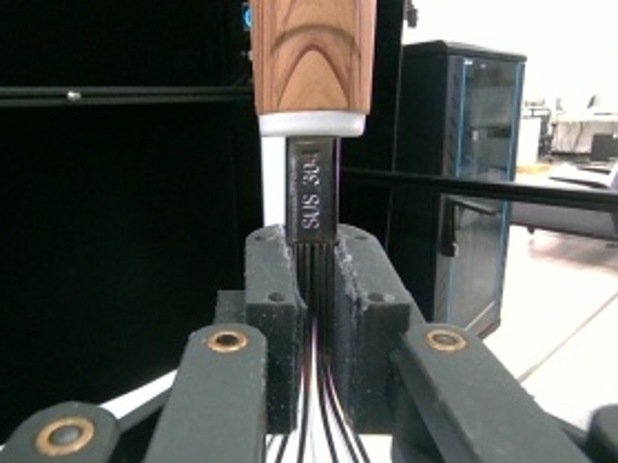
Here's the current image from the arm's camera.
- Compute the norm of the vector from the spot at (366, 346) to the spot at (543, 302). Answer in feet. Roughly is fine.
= 9
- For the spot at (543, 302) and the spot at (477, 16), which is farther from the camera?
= spot at (477, 16)
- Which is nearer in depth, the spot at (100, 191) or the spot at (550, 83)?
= spot at (100, 191)
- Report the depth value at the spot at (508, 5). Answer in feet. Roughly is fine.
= 14
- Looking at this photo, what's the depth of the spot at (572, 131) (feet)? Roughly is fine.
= 15
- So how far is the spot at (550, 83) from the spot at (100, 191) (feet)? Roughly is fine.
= 15
